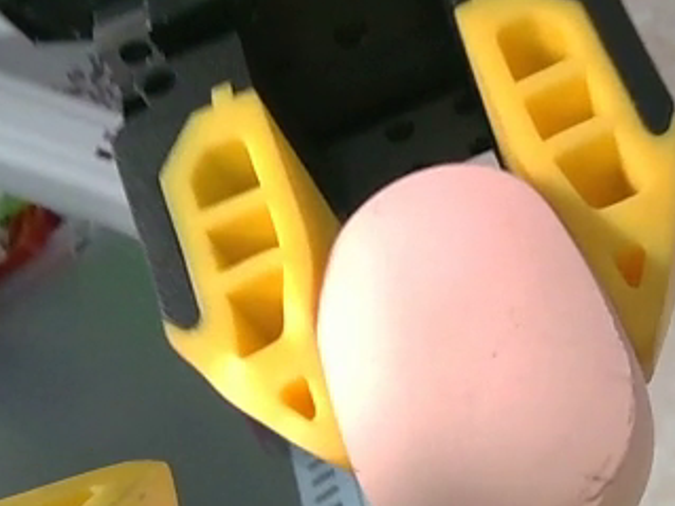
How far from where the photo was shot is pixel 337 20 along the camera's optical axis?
0.16m

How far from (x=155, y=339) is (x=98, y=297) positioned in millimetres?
101

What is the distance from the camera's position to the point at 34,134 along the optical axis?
422 millimetres

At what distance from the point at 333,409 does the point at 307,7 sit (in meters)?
0.07

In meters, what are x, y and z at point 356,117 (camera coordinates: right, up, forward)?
(0.004, 0.029, 0.178)

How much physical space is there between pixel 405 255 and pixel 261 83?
5.5cm

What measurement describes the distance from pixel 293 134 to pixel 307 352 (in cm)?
5.7

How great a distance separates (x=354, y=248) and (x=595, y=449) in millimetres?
43

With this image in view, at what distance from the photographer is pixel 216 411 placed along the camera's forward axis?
609 millimetres

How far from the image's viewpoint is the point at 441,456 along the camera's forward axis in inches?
3.96

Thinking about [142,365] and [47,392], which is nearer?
[142,365]

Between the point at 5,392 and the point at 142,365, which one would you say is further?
the point at 5,392

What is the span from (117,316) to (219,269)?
619mm

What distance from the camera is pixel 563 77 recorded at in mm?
125

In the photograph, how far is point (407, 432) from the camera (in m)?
0.10

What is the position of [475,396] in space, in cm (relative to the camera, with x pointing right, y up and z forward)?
(1.7, -1.7, 10.0)

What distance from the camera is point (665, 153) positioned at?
11.8 cm

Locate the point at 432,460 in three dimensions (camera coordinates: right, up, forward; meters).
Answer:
(0.012, -0.025, 0.101)

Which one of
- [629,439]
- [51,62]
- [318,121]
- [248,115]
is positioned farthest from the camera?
[51,62]

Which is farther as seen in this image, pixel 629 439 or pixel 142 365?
pixel 142 365

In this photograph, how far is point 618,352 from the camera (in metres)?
0.10

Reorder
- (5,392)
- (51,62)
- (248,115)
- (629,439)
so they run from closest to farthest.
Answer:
(629,439) → (248,115) → (51,62) → (5,392)

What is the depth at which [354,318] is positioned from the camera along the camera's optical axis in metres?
0.11
